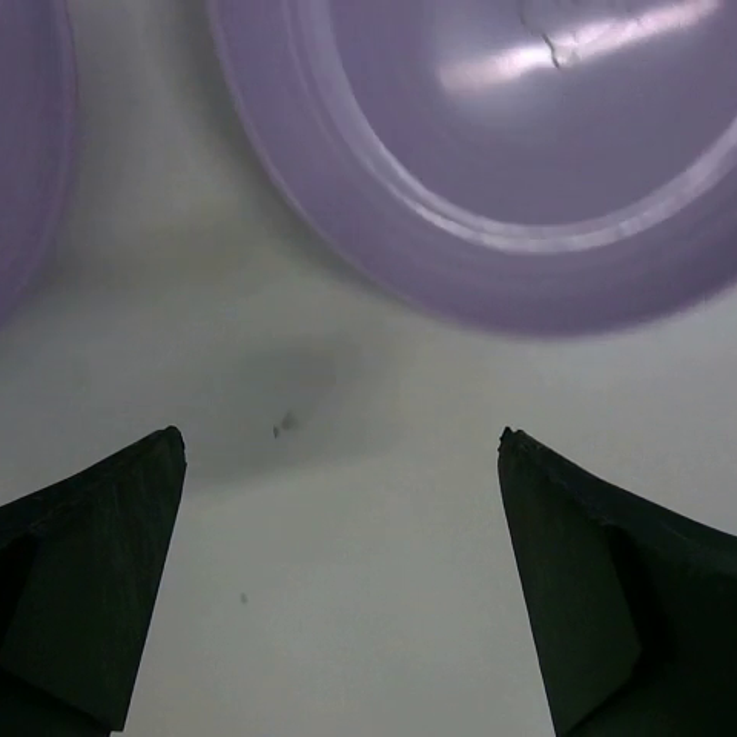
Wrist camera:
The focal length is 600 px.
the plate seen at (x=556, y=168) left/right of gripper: Right
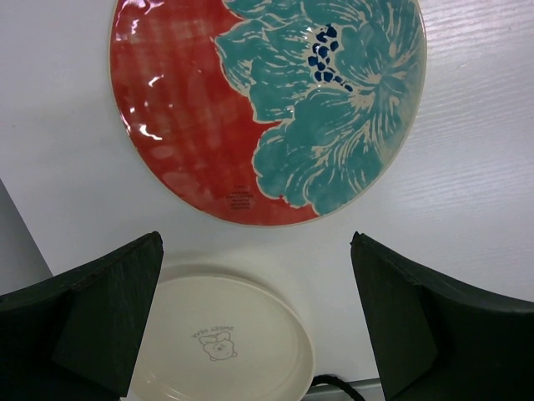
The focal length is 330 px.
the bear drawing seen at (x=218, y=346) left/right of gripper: Left
